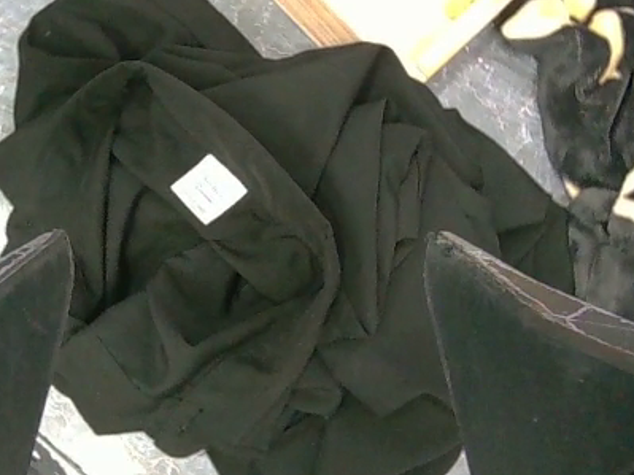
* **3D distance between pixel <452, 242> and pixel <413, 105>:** 10.0 in
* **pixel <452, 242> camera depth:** 5.4 in
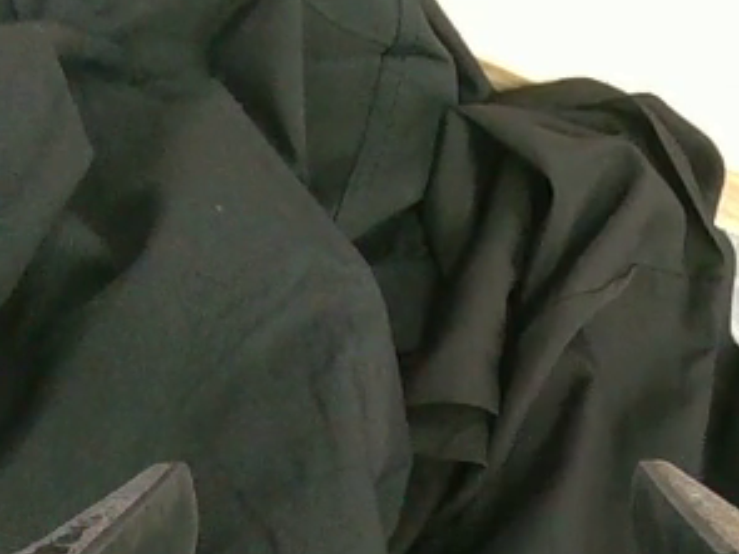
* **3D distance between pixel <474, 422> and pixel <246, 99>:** 4.6 in
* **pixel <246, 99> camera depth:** 11.4 in
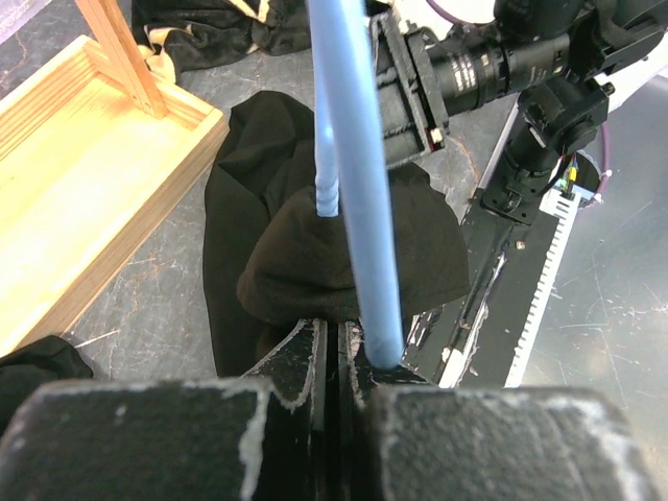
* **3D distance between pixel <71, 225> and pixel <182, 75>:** 10.2 in
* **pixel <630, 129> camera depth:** 22.8 in
